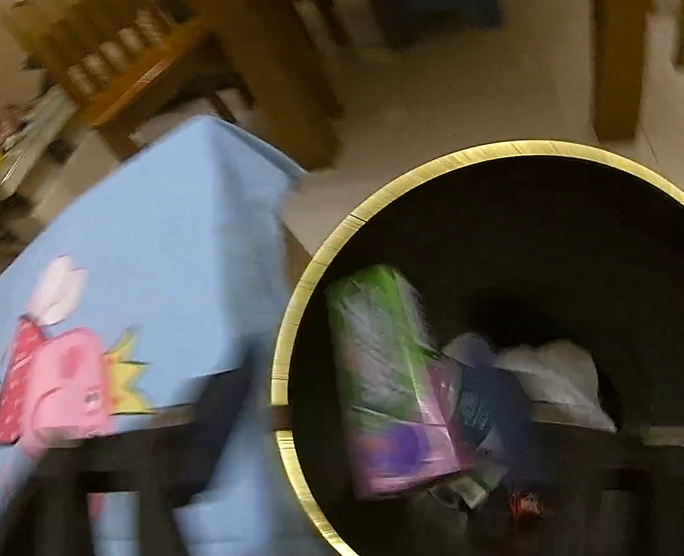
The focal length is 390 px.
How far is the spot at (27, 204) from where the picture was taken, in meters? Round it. 1.13 meters
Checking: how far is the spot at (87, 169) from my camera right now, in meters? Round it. 1.26 meters
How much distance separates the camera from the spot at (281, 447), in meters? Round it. 0.16 meters
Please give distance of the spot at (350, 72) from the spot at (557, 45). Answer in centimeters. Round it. 70 centimeters
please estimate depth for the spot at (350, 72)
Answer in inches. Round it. 48 inches
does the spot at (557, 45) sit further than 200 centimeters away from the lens no
